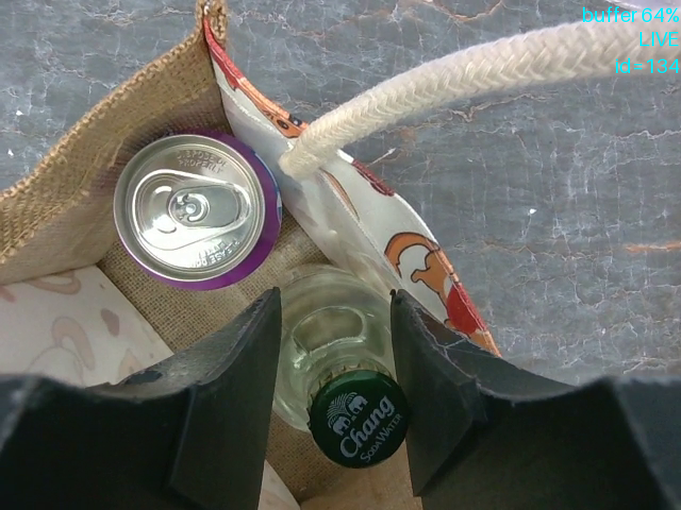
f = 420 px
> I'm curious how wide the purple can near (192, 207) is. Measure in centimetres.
6.0
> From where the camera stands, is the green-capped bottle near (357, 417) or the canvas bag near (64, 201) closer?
green-capped bottle
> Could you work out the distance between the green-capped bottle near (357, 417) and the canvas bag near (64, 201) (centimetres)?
11.1
